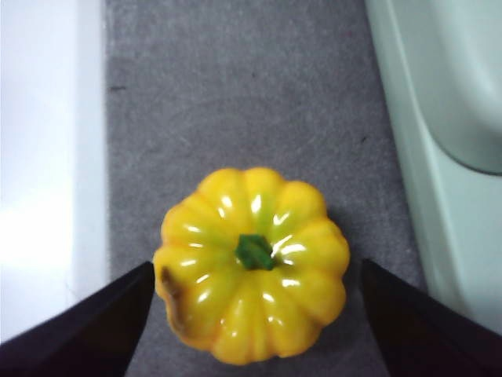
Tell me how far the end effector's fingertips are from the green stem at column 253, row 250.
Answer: 0.8 cm
